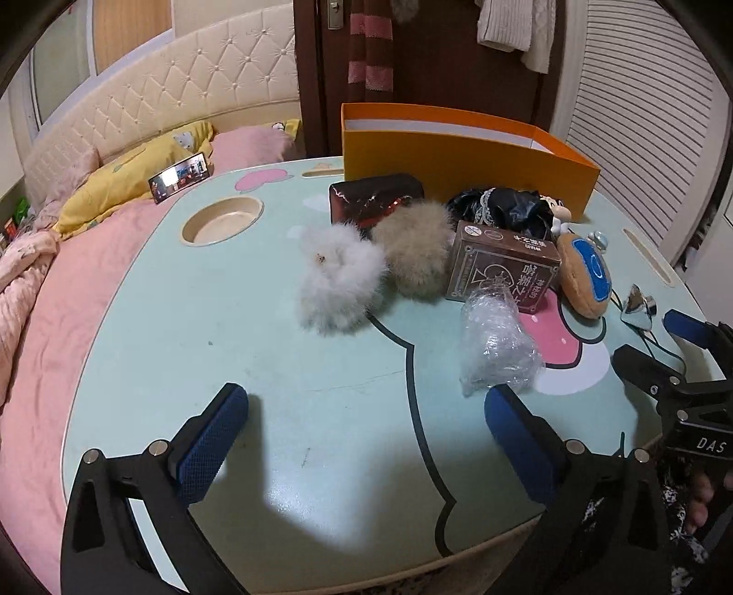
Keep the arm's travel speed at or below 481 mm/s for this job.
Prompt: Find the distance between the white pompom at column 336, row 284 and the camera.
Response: 12.7 cm

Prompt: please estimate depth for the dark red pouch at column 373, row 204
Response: 16.0 cm

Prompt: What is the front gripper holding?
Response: Nothing

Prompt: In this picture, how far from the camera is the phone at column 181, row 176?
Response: 50.9 cm

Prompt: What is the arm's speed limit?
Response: 481 mm/s

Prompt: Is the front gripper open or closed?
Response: It is open

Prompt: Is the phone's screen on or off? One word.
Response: On

